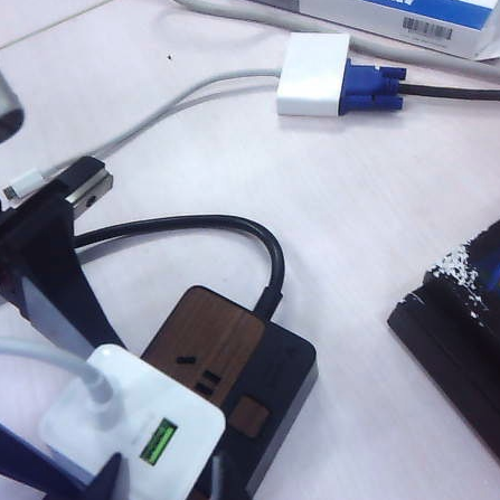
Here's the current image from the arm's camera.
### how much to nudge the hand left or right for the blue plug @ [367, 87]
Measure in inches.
3.8 inches right.

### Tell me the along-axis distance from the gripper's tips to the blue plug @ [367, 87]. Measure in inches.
Approximately 10.4 inches.

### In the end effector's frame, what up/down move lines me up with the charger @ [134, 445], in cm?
4.7 centimetres down.

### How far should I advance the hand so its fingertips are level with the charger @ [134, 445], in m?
Approximately 0.041 metres.

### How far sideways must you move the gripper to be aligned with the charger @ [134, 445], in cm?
1.7 centimetres left.

